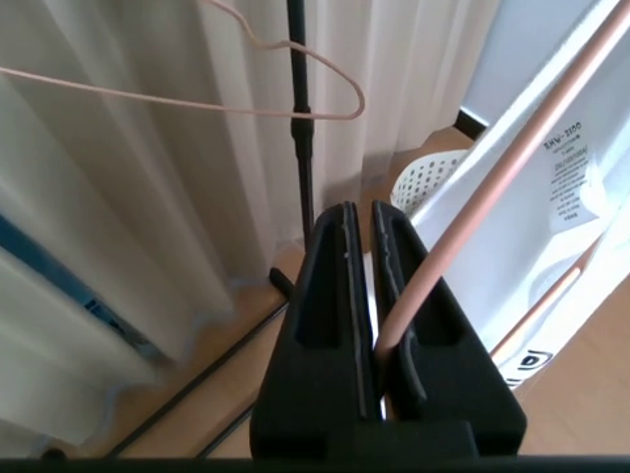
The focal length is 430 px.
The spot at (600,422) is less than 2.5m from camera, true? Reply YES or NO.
YES.
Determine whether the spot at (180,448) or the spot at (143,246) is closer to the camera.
spot at (143,246)
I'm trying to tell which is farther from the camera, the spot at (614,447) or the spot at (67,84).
spot at (614,447)
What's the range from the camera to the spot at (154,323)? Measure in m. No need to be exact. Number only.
1.06
